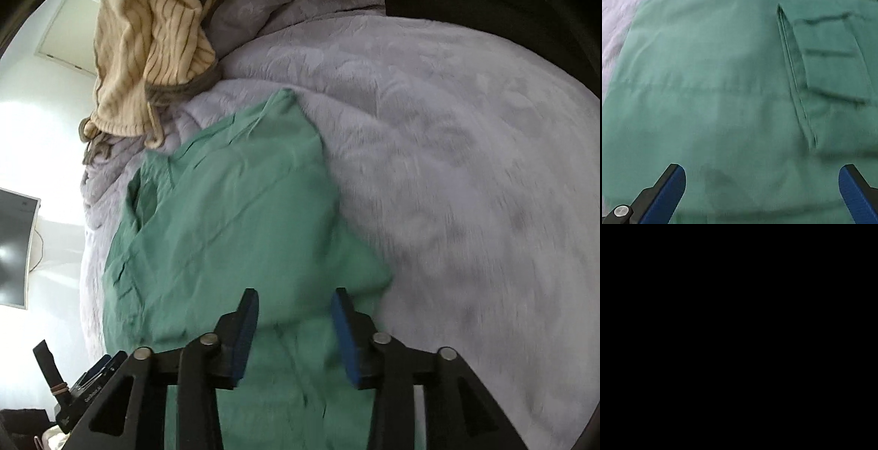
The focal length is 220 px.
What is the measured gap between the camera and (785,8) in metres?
0.17

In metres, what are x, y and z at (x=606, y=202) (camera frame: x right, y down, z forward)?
(-0.124, 0.083, 0.157)

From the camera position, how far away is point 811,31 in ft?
0.51

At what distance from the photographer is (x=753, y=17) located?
0.573ft

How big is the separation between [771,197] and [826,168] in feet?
0.14

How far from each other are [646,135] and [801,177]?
0.12 meters

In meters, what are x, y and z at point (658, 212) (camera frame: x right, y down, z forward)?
(-0.035, 0.043, 0.079)

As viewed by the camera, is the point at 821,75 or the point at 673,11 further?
the point at 673,11

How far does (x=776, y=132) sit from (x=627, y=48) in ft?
0.55

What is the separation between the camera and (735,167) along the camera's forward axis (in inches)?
5.86

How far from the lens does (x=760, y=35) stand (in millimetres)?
169

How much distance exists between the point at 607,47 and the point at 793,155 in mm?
232

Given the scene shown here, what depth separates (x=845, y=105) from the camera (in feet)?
0.47

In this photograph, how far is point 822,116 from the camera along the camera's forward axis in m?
0.14

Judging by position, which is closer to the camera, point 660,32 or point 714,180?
point 714,180

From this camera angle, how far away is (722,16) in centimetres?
18.2

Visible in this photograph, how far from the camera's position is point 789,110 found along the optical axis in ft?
0.52

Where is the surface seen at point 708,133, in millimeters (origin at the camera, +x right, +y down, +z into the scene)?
(-23, 15, 155)

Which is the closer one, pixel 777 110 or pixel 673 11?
pixel 777 110

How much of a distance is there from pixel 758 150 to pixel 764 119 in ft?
0.08

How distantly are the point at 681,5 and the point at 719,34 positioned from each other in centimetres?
6.6
